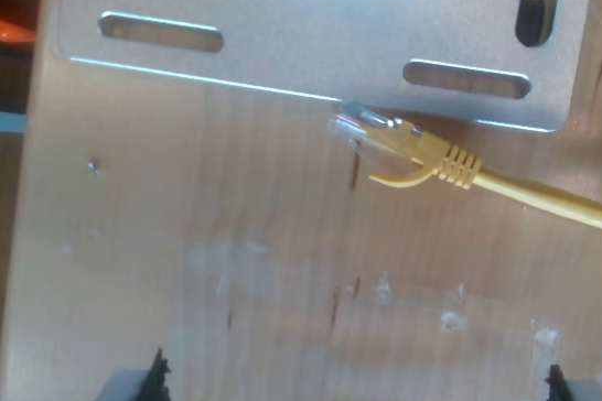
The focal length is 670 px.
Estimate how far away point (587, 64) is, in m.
0.168
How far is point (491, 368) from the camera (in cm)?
17.6
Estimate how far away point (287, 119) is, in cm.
17.0
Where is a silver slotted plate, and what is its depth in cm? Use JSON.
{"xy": [332, 43], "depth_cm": 16.3}
